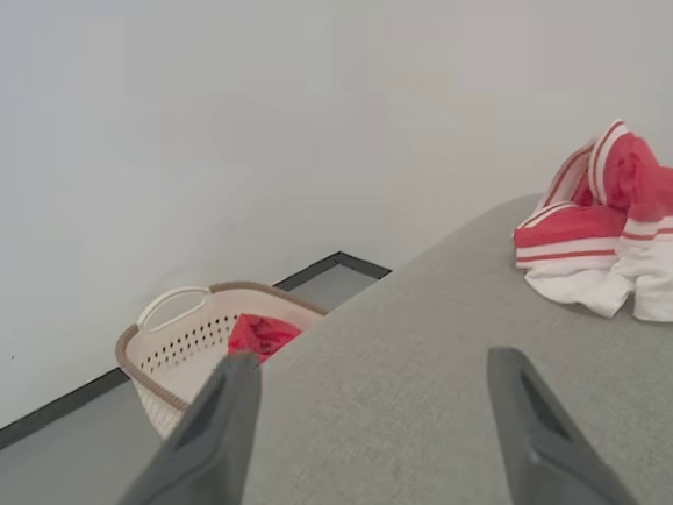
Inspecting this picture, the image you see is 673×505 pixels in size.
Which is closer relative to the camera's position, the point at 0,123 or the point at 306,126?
the point at 0,123

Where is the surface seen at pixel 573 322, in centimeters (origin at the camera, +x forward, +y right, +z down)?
(35.4, 15.1, 4.5)

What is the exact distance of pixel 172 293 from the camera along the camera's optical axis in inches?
33.83

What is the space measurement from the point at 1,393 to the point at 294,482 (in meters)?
0.640

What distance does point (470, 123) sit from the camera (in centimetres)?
89.7

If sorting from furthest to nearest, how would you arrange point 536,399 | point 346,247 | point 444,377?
1. point 346,247
2. point 444,377
3. point 536,399

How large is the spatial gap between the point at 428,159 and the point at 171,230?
438 millimetres

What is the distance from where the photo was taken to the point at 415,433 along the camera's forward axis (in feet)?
0.992

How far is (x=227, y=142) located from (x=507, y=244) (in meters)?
0.580

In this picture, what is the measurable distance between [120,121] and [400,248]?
1.793ft

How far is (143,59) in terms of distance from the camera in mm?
777

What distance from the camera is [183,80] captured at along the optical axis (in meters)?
0.829

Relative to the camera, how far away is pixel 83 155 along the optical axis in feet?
2.488

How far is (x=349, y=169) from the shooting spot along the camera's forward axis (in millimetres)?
1121

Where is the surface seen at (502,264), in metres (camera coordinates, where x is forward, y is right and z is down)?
(0.433, 0.127, 0.009)

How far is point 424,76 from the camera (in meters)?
0.916

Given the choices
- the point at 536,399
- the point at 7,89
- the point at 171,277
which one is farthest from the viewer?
the point at 171,277

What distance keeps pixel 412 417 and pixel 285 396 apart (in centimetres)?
8.3

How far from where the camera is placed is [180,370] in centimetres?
81.3

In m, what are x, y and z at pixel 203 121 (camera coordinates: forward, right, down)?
(0.877, -0.198, -0.196)

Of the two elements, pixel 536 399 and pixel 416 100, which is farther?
pixel 416 100

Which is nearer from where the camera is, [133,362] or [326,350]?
[326,350]

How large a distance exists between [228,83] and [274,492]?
71.5cm
